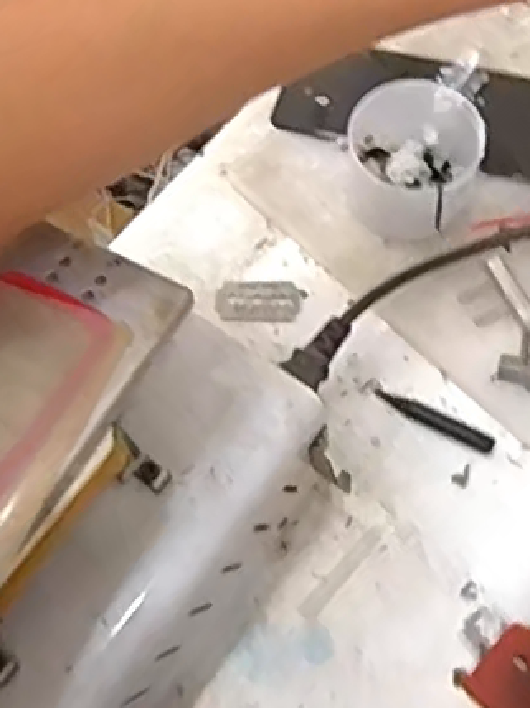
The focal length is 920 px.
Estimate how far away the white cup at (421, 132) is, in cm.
46.6
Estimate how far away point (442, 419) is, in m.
0.43
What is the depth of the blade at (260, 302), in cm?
47.2
